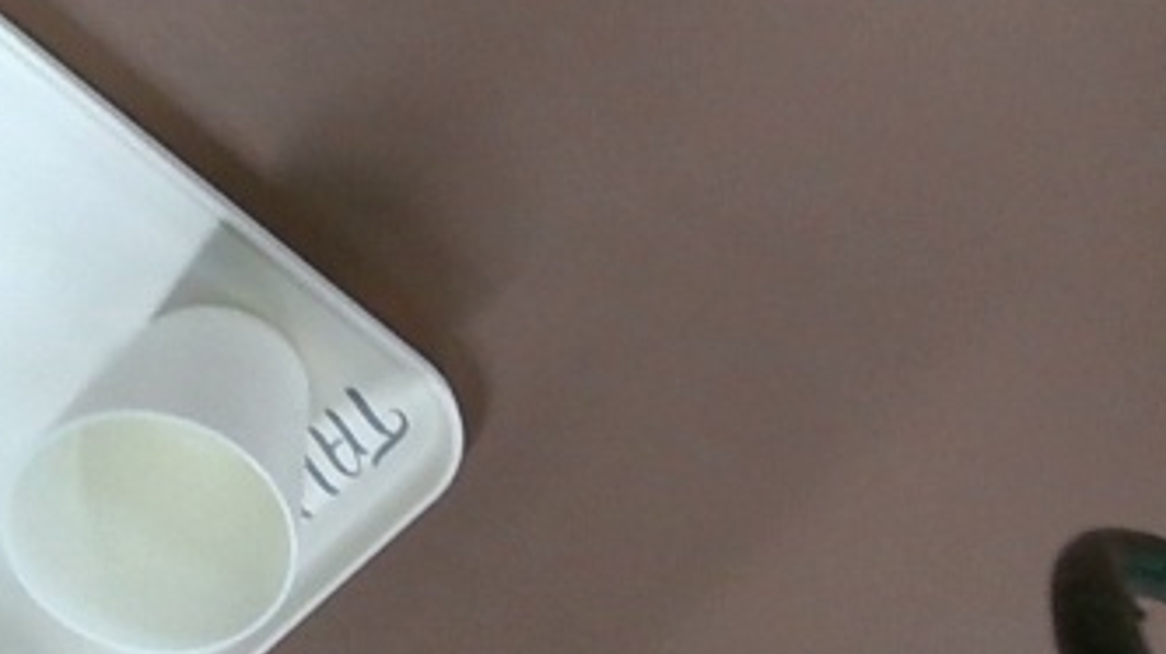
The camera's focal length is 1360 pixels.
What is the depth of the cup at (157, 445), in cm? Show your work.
Actual size ≈ 9.3 cm
Edge pixels: (142, 647), (167, 316)
Size in pixels = √((167 − 142)² + (647 − 316)²) = 332 px
Distance = focal length × actual size / size in pixels = 1360 × 9.3 / 332 = 38.1 cm
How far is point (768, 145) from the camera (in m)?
0.40
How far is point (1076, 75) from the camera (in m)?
0.39
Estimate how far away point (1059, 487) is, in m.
0.45
